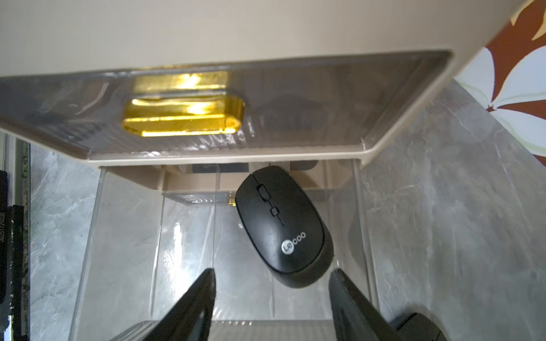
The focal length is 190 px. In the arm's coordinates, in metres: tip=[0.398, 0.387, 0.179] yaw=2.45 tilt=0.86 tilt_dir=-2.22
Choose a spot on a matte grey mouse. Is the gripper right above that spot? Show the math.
Matte grey mouse: pixel (287, 230)
Going straight down, the gripper lands at: (276, 270)
Gap right in the image ≈ 0.009 m
Gap up in the image ≈ 0.027 m
Image right, in the arm's axes = (cos(yaw), sin(yaw)) = (cos(2.45), sin(2.45)) = (-0.770, 0.638)
Image up, in the arm's axes = (-sin(yaw), cos(yaw)) = (-0.638, -0.770)
Move = gap right × image right + gap up × image up = 0.009 × (-0.770, 0.638) + 0.027 × (-0.638, -0.770) = (-0.024, -0.015) m
Target = tip + move = (0.398, 0.387) + (-0.024, -0.015) = (0.374, 0.372) m
Distance to move = √((-0.024)² + (-0.015)²) = 0.028 m
Lined up (within 0.02 m)? 0.028 ≥ 0.02, so no
